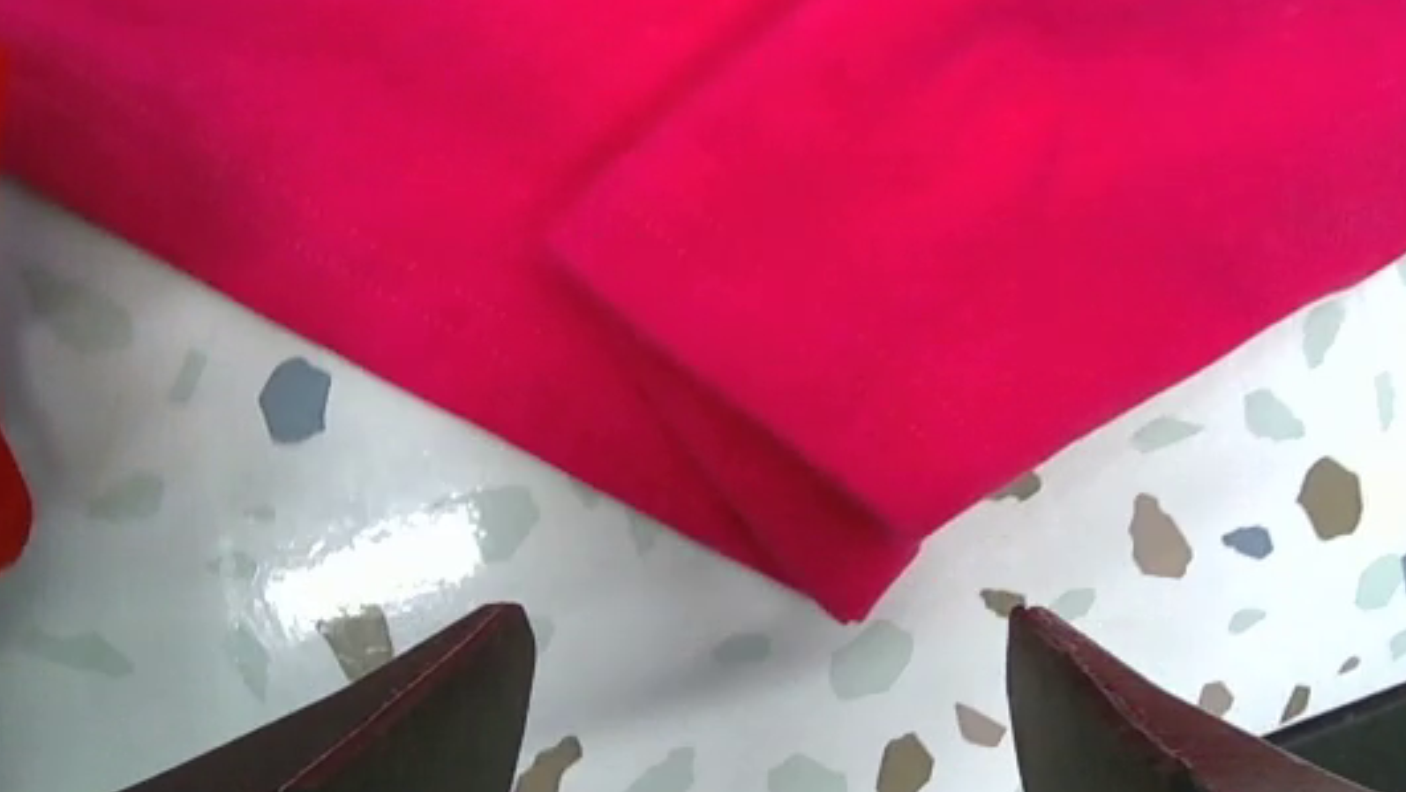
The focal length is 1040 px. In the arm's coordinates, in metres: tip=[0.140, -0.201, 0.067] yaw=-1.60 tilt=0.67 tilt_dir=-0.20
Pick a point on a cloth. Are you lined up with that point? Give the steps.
Cloth: at (785, 165)
Spot straight below the gripper: (737, 534)
Gap right in the image ≈ 0.008 m
Gap up in the image ≈ 0.069 m
Image right, in the arm's axes = (cos(yaw), sin(yaw)) = (cos(-1.60), sin(-1.60)) = (-0.029, -1.000)
Image up, in the arm's axes = (-sin(yaw), cos(yaw)) = (1.000, -0.029)
Move = gap right × image right + gap up × image up = 0.008 × (-0.029, -1.000) + 0.069 × (1.000, -0.029) = (0.069, -0.010) m
Target = tip + move = (0.140, -0.201) + (0.069, -0.010) = (0.209, -0.211) m
Distance to move = √(0.069² + (-0.010)²) = 0.070 m
Lined up (within 0.02 m)? 0.070 ≥ 0.02, so no
